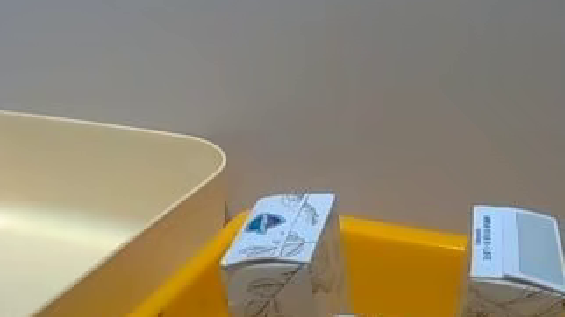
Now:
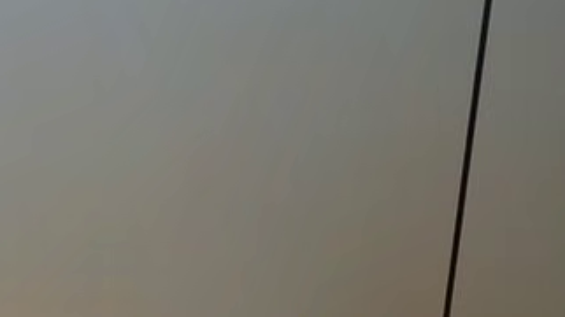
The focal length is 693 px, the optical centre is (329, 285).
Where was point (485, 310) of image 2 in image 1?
out of view
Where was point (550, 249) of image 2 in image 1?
out of view
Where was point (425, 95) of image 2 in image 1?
out of view
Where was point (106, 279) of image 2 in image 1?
[519, 44]
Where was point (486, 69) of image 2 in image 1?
out of view
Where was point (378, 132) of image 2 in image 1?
out of view
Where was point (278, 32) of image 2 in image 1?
out of view
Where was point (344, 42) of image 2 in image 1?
out of view
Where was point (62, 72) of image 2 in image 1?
out of view
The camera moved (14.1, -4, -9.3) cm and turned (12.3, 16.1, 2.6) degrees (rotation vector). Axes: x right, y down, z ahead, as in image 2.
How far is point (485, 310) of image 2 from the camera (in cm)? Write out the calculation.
Match in image 1: out of view, so can't triangulate
Depth ~ 45.5 cm
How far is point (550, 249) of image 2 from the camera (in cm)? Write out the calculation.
Match in image 1: out of view, so can't triangulate
Depth ~ 43.9 cm
